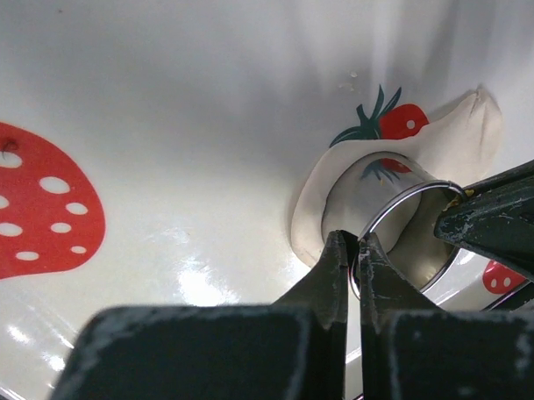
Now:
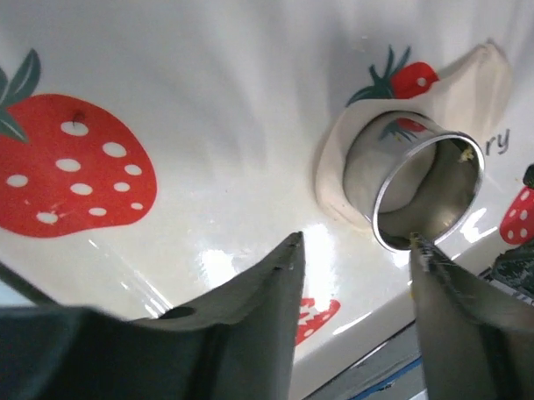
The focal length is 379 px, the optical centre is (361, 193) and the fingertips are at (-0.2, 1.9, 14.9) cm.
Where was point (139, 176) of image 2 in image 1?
[84, 216]
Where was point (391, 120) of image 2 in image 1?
[375, 160]
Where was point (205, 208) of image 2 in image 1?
[162, 253]
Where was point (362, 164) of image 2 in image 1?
[343, 208]
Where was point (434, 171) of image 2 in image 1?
[416, 220]
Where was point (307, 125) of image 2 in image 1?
[285, 166]
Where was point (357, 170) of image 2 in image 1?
[337, 214]
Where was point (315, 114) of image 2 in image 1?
[294, 154]
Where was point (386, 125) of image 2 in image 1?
[369, 165]
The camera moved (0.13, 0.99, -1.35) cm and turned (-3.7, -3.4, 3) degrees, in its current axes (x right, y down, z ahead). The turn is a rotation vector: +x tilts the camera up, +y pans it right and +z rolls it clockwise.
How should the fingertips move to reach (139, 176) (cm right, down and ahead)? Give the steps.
In image 1: (84, 216)
Lens distortion: small
Without the rotation = (84, 216) rotated by (3.7, 3.4, -3) degrees = (119, 204)
Disparity in y = 204 - 176 = 28 px
Pixels from centre = 204 - 193 = 11 px
Depth = (focal length * move down - pixels from centre * move ahead) / disparity = (379 * 0.99 - 11 * (-1.35)) / 28 = (375.21 - (-14.85)) / 28 = 390.06 / 28 = 13.9 cm
Right of the camera = (x - centre x) * depth / focal length = (139 - 361) * 13.9 / 379 = -8.1 cm
Down from the camera = (y - centre y) * depth / focal length = (176 - 193) * 13.9 / 379 = -0.6 cm
Offset = (right, down, depth) - fingertips = (-8.1, -0.6, 13.9) - (-0.2, 1.9, 14.9) = (-7.9, -2.5, -1.0) cm
Between the fingers? no
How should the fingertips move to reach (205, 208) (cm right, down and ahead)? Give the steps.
In image 1: (162, 253)
Lens distortion: small
Without the rotation = (162, 253) rotated by (3.7, 3.4, -3) degrees = (194, 236)
Disparity in y = 236 - 208 = 28 px
Pixels from centre = 236 - 193 = 43 px
Depth = (focal length * move down - pixels from centre * move ahead) / disparity = (379 * 0.99 - 43 * (-1.35)) / 28 = (375.21 - (-58.05)) / 28 = 433.26 / 28 = 15.5 cm
Right of the camera = (x - centre x) * depth / focal length = (205 - 361) * 15.5 / 379 = -6.4 cm
Down from the camera = (y - centre y) * depth / focal length = (208 - 193) * 15.5 / 379 = 0.6 cm
Offset = (right, down, depth) - fingertips = (-6.4, 0.6, 15.5) - (-0.2, 1.9, 14.9) = (-6.2, -1.3, 0.6) cm
Between the fingers? no
